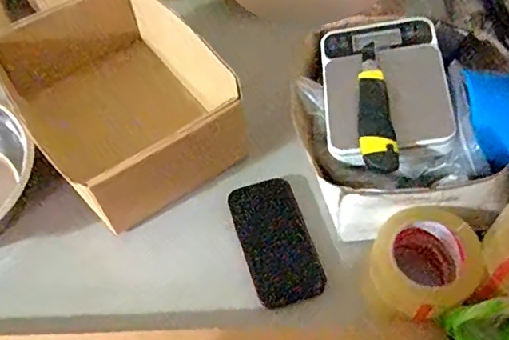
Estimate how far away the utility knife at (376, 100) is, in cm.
58.2
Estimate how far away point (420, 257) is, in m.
0.516
